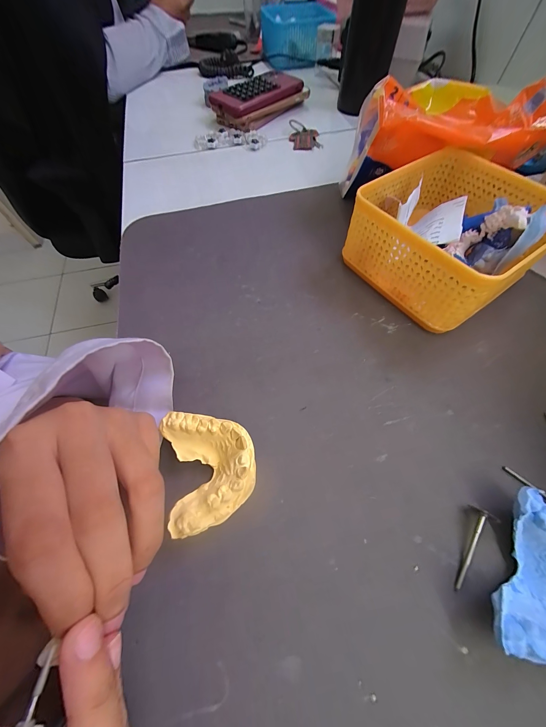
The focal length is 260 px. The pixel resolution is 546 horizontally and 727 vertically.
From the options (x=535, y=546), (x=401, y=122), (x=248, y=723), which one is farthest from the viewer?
(x=401, y=122)

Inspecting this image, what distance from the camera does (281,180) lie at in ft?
1.400

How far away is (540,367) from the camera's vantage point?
20.3 cm

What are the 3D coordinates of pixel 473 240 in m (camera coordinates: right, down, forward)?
(0.169, -0.104, 0.217)

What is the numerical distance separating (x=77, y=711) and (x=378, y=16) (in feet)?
2.173

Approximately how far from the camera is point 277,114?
0.421 m

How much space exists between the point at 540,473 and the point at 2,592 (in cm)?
33.9

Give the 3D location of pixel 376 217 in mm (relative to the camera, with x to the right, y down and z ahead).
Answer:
(81, -115, 202)

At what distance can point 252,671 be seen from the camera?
12.9cm

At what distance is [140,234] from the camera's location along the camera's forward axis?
29.4cm

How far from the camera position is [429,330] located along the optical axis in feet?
0.719

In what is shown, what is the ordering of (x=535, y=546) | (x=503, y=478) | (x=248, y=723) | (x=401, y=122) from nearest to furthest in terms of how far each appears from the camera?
(x=248, y=723) < (x=535, y=546) < (x=503, y=478) < (x=401, y=122)

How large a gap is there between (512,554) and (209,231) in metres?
0.356

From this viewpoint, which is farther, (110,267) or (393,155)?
(110,267)

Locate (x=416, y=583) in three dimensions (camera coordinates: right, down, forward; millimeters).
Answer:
(79, 122, 143)

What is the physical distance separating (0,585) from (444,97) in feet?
1.673

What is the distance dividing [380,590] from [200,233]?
338mm

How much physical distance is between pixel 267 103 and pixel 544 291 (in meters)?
0.456

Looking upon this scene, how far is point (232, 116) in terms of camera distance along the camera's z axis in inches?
15.86

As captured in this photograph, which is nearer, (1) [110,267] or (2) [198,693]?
(2) [198,693]

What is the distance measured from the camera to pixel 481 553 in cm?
14.8

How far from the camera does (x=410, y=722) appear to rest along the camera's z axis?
12.0cm
